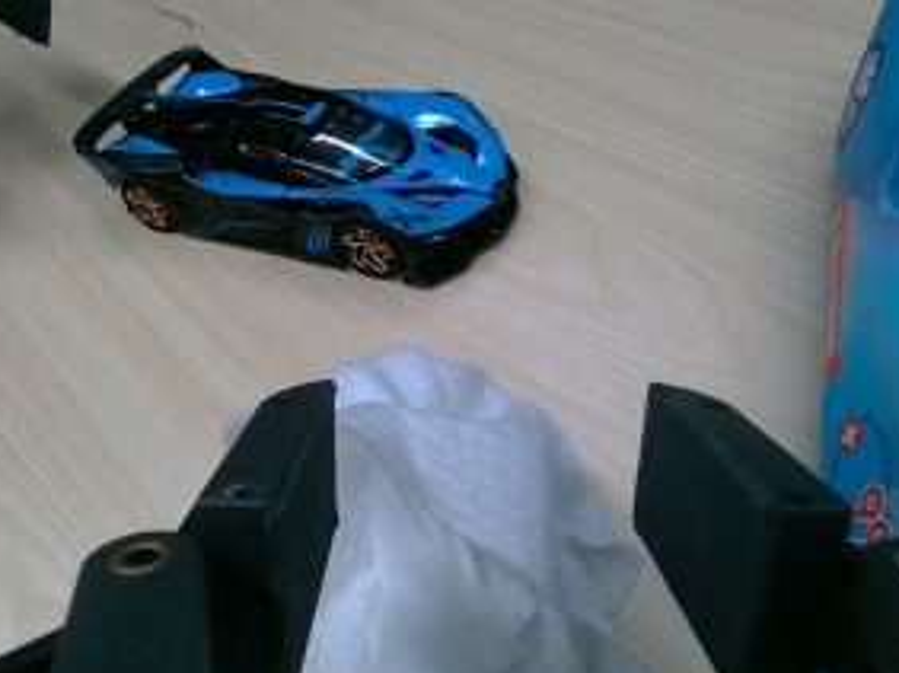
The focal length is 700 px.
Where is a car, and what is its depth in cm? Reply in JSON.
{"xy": [349, 180], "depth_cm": 21.1}
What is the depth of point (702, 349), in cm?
18.0
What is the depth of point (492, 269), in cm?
21.1
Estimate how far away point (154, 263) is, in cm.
23.9
